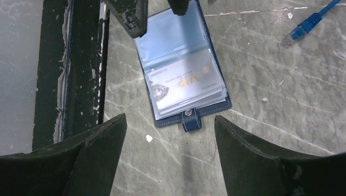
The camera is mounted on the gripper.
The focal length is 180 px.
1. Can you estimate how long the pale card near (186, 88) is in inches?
3.6 inches
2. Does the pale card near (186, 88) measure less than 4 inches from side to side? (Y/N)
Y
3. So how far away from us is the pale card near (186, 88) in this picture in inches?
8.9 inches
